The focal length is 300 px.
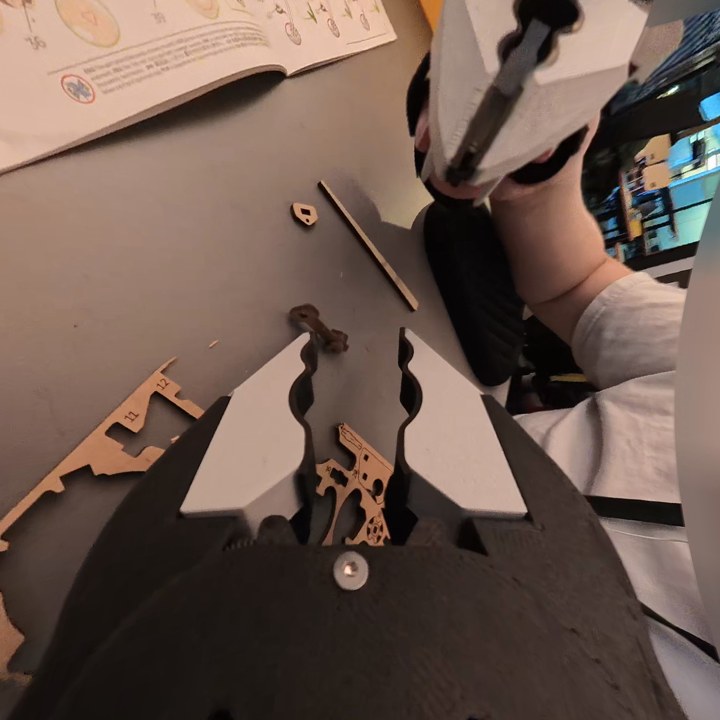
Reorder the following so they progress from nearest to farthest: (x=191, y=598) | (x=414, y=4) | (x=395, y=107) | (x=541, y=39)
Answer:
(x=191, y=598) → (x=541, y=39) → (x=395, y=107) → (x=414, y=4)

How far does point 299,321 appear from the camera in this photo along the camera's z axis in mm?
150

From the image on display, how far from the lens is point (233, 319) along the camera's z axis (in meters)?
0.129

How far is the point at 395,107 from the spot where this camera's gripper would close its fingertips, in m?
0.204

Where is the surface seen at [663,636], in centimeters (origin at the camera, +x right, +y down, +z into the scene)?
(19.5, 17.8, 19.4)

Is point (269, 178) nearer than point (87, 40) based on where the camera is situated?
No

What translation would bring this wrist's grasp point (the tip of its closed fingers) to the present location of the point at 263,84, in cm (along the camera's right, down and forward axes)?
(-4.8, -12.5, 0.0)

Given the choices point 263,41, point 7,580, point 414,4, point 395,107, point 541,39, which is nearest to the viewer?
point 7,580

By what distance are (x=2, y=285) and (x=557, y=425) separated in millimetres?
382

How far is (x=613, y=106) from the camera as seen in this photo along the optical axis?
135.0 cm

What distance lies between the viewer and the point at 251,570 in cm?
5.0

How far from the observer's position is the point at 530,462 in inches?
2.83

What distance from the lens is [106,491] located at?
0.094 meters

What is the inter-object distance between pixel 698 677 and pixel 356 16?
47.3cm

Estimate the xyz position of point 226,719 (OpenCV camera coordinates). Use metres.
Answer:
(-0.018, 0.047, 0.040)

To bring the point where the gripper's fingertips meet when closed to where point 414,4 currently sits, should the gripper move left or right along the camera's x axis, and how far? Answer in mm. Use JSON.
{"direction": "right", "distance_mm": 51}

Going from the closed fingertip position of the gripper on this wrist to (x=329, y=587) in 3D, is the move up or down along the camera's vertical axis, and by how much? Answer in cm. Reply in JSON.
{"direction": "down", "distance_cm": 5.1}

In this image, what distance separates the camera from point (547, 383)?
4.965 ft

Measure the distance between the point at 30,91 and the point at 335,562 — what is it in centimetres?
15.1

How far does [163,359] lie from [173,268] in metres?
0.035

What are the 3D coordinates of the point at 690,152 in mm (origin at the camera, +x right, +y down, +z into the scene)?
(4402, -2764, 4023)

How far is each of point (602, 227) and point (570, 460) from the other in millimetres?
5050

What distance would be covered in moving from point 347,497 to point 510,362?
0.222 metres

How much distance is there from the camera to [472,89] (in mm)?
81

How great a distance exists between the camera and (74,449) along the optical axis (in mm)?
90

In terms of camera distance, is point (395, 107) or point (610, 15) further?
point (395, 107)
